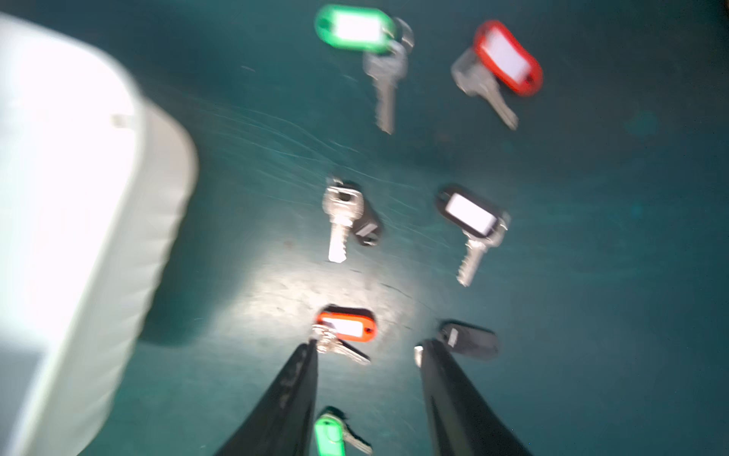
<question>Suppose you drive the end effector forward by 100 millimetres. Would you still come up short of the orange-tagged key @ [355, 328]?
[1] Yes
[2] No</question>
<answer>[2]</answer>
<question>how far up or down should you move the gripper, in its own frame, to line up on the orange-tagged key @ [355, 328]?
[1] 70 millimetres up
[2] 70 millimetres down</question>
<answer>[2]</answer>
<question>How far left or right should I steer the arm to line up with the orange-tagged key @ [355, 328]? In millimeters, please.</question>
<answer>7 millimetres left</answer>
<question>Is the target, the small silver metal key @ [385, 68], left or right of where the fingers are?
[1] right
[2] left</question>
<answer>[1]</answer>
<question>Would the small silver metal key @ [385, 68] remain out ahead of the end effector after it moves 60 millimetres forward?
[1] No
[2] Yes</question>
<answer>[2]</answer>
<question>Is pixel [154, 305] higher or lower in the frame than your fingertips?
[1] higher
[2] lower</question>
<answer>[1]</answer>
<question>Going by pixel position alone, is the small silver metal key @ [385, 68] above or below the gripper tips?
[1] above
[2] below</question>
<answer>[1]</answer>
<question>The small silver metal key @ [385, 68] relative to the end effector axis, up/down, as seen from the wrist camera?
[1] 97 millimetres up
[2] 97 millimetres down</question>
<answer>[1]</answer>
